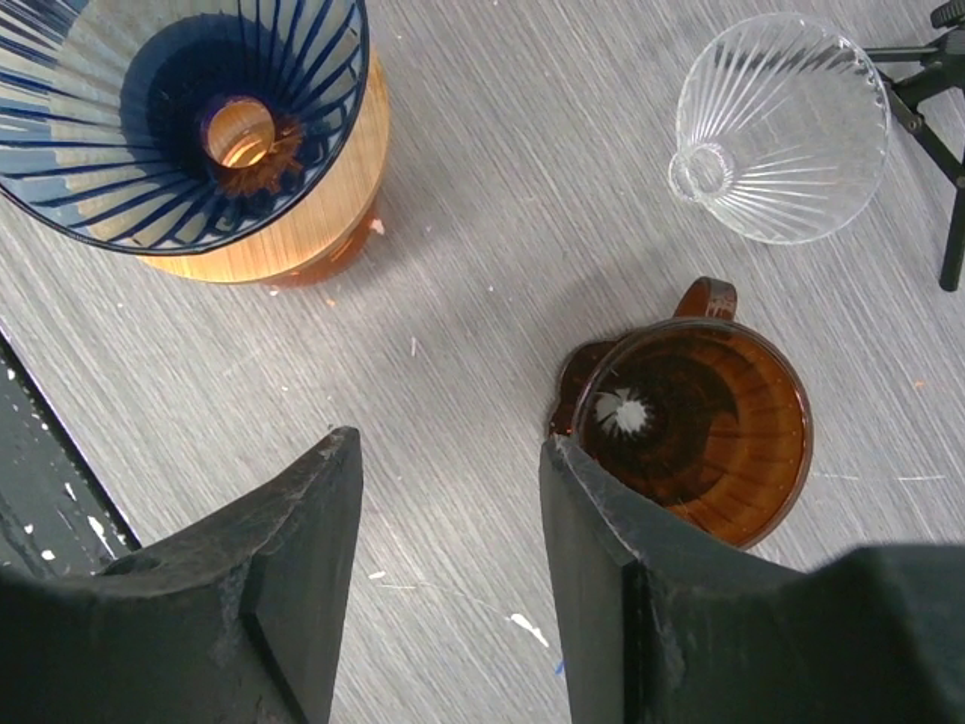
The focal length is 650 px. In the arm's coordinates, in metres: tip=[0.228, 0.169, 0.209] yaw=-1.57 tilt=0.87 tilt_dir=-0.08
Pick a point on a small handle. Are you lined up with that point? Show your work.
Small handle: pixel (707, 300)
Where the gripper would land, going straight down: (421, 400)
Gap right in the image ≈ 0.122 m
Gap up in the image ≈ 0.046 m
Image right, in the arm's axes = (cos(yaw), sin(yaw)) = (cos(-1.57), sin(-1.57)) = (0.001, -1.000)
Image up, in the arm's axes = (-sin(yaw), cos(yaw)) = (1.000, 0.001)
Move = gap right · image right + gap up · image up = 0.122 · (0.001, -1.000) + 0.046 · (1.000, 0.001) = (0.046, -0.122) m
Target = tip + move = (0.228, 0.169) + (0.046, -0.122) = (0.274, 0.047) m
Distance to move = √(0.046² + (-0.122)²) = 0.130 m
Lined up (within 0.02 m)? 0.130 ≥ 0.02, so no
